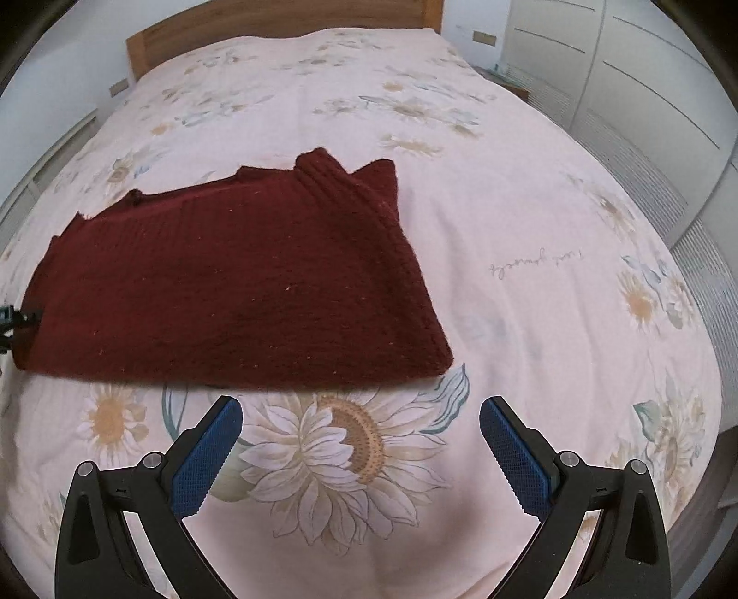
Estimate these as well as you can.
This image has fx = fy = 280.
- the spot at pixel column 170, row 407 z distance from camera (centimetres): 16.5
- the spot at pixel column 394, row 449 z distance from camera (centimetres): 15.7
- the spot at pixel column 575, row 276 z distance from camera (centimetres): 22.3
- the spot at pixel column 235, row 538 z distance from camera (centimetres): 12.4
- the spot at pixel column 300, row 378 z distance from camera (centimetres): 16.8
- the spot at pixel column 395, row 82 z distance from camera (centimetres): 50.4
